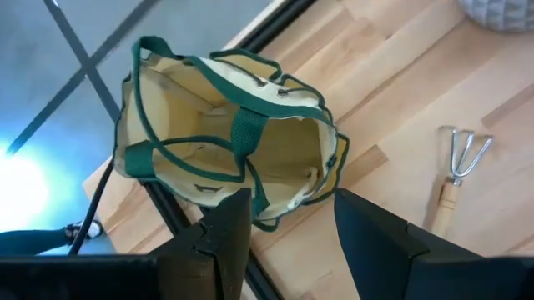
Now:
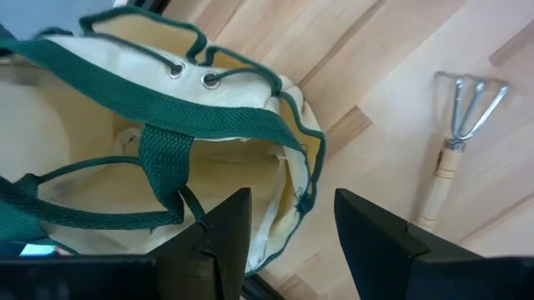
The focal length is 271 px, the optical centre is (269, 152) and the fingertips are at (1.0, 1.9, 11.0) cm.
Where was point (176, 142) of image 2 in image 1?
[257, 119]
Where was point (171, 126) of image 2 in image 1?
[256, 109]
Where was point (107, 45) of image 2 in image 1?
[225, 66]
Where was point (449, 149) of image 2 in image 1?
[449, 183]
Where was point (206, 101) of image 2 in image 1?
[277, 102]
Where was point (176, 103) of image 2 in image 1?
[260, 100]
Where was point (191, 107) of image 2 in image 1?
[268, 103]
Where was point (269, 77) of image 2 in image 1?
[318, 96]
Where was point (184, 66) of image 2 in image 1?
[267, 83]
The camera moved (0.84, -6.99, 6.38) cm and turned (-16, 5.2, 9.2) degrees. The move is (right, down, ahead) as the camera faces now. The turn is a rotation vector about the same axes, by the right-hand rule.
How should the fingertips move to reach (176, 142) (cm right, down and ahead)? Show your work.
Match in image 1: (257, 119)
Lens distortion: small
Corrected for the turn = (257, 119) rotated by (16, -5.2, -9.2) degrees = (218, 42)
Disparity in y = 42 - 142 = -100 px
Pixels from centre = 42 - 152 = -110 px
Depth = (focal length * move down - pixels from centre * move ahead) / disparity = (271 * (-6.99) - (-110) * 6.38) / (-100) = (-1894.29 - (-701.8)) / (-100) = -1192.49 / (-100) = 11.9 cm
Right of the camera = (x - centre x) * depth / focal length = (176 - 269) * 11.9 / 271 = -4.1 cm
Down from the camera = (y - centre y) * depth / focal length = (142 - 152) * 11.9 / 271 = -0.4 cm
Offset = (right, down, depth) - fingertips = (-4.1, -0.4, 11.9) - (1.0, 1.9, 11.0) = (-5.1, -2.3, 0.9) cm
Would the fingertips close on that exact spot? no
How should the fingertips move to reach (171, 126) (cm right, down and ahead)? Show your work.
Match in image 1: (256, 109)
Lens distortion: small
Corrected for the turn = (256, 109) rotated by (16, -5.2, -9.2) degrees = (215, 30)
Disparity in y = 30 - 126 = -96 px
Pixels from centre = 30 - 152 = -122 px
Depth = (focal length * move down - pixels from centre * move ahead) / disparity = (271 * (-6.99) - (-122) * 6.38) / (-96) = (-1894.29 - (-778.36)) / (-96) = -1115.93 / (-96) = 11.6 cm
Right of the camera = (x - centre x) * depth / focal length = (171 - 269) * 11.6 / 271 = -4.2 cm
Down from the camera = (y - centre y) * depth / focal length = (126 - 152) * 11.6 / 271 = -1.1 cm
Offset = (right, down, depth) - fingertips = (-4.2, -1.1, 11.6) - (1.0, 1.9, 11.0) = (-5.2, -3.0, 0.6) cm
Would the fingertips close on that exact spot? no
